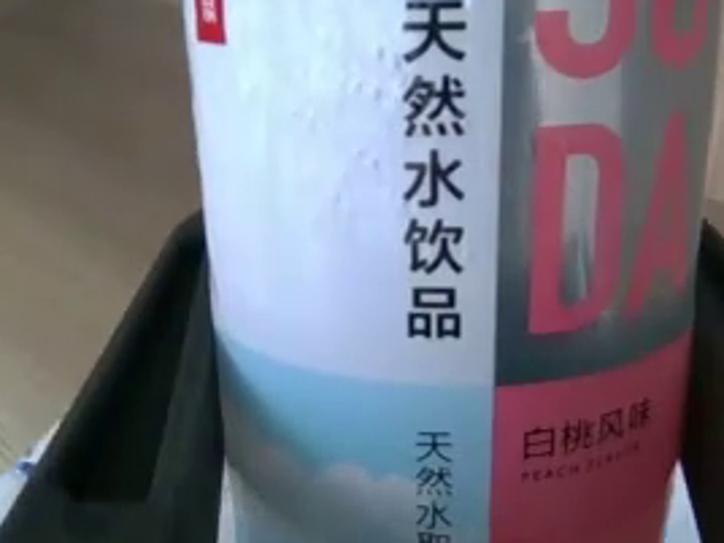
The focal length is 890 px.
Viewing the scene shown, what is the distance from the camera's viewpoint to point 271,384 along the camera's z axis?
0.089 m

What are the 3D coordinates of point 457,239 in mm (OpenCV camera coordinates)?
(8, -3, 76)

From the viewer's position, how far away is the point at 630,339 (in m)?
0.085

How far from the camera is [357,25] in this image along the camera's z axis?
7.1cm

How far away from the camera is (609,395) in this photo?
86mm

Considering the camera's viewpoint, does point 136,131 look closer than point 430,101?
No

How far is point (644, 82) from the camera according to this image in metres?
0.076

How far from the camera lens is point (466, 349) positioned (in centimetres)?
8.0

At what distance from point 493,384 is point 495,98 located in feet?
0.086

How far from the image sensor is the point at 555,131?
74mm

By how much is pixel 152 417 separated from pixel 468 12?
1.95 inches

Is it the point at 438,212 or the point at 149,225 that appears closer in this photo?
the point at 438,212

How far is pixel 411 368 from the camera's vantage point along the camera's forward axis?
81 mm

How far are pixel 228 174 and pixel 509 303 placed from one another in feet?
0.097

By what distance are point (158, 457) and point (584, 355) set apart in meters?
0.041

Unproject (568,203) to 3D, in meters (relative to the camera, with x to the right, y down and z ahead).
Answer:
(0.018, -0.006, 0.077)

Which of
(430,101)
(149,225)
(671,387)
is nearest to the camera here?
(430,101)

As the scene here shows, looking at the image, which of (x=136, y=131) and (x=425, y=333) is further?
(x=136, y=131)

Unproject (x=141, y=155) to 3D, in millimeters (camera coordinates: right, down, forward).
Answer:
(-115, -61, 459)

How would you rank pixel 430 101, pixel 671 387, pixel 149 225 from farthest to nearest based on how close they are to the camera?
pixel 149 225
pixel 671 387
pixel 430 101

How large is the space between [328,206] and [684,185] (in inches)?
1.36

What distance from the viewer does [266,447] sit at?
9.3 centimetres

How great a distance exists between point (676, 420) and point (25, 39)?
0.577 meters
